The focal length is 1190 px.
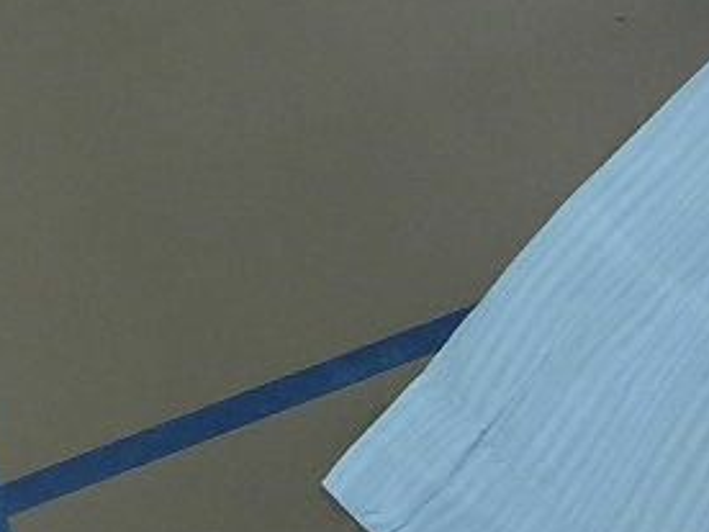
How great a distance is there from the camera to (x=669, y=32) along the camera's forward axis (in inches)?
16.82

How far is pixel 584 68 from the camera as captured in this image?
422 mm

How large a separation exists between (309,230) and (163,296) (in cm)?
5.4

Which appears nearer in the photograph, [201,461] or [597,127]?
[201,461]

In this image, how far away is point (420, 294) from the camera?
399 millimetres

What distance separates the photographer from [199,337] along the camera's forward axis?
38.9 cm

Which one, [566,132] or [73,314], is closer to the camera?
[73,314]

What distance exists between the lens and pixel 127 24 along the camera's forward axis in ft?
1.348

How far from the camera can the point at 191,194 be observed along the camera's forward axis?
39.9 cm

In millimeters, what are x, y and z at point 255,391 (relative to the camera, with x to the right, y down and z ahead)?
(-32, 40, 387)

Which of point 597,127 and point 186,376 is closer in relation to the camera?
point 186,376

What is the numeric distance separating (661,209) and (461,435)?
10.2cm

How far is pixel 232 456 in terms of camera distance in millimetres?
382

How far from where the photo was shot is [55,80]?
1.325 feet

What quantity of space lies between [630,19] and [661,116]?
0.037 metres

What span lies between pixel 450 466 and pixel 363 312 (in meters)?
0.055

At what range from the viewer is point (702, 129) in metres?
0.420

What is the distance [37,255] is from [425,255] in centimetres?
12.9

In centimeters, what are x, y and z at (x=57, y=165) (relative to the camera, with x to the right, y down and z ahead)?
(-10.1, -3.4, 39.7)

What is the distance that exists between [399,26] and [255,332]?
12.0 cm

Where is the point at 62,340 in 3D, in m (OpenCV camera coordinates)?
(-0.095, 0.025, 0.385)
